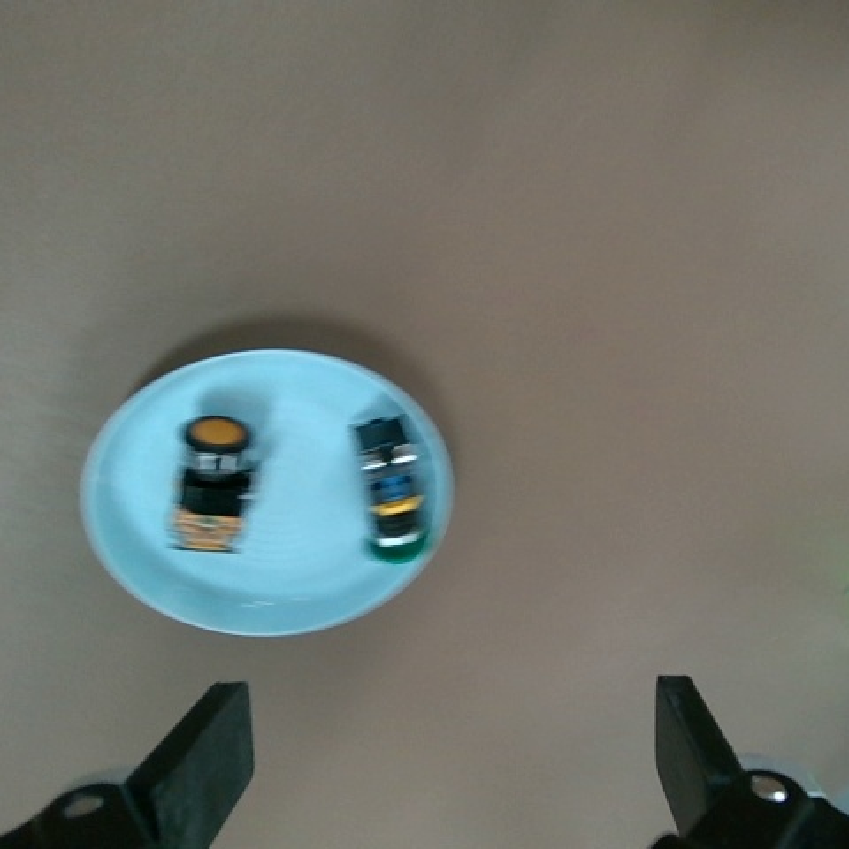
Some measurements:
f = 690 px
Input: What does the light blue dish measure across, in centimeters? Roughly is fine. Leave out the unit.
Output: 19
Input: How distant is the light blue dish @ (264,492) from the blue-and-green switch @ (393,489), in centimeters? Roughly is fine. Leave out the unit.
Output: 8
